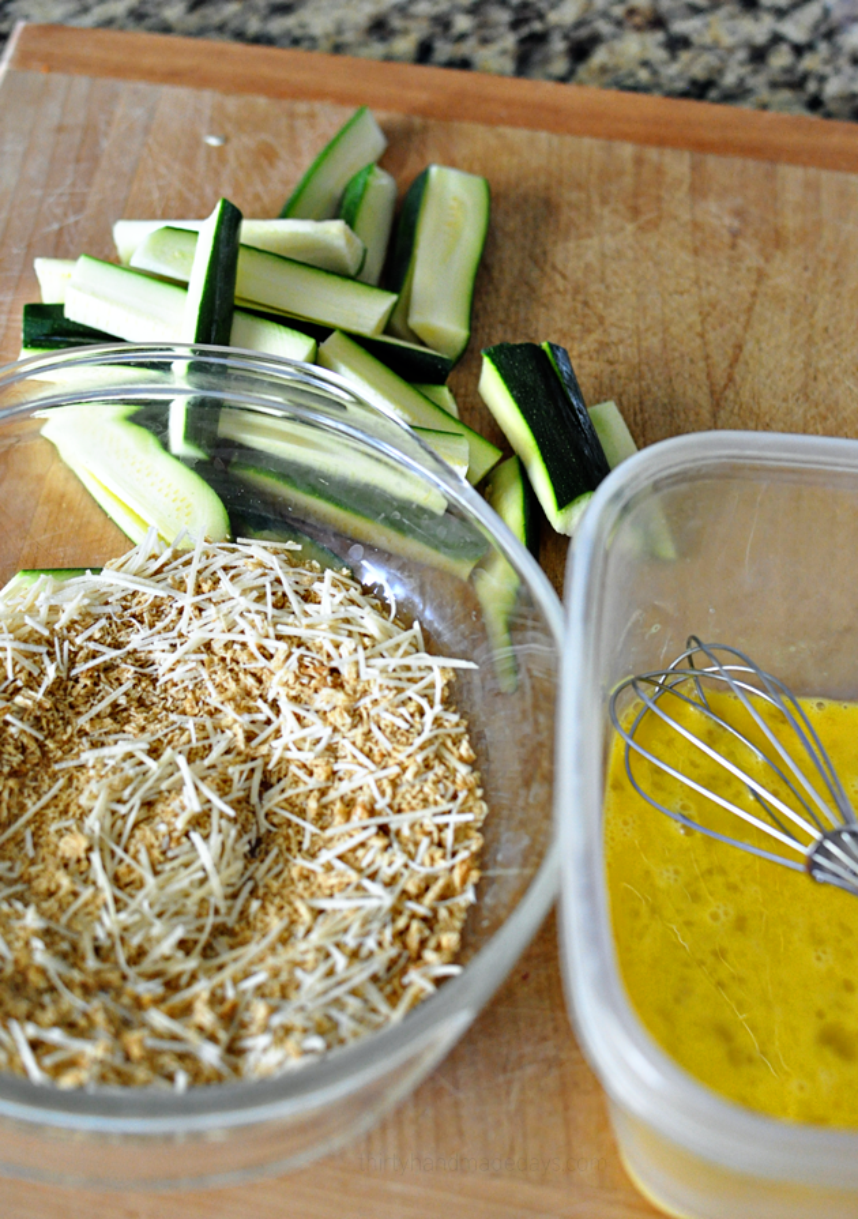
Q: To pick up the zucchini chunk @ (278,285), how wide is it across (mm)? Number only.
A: 16
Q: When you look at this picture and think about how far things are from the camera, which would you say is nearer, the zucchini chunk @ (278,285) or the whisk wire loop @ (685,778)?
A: whisk wire loop
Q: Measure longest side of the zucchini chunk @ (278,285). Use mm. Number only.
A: 84
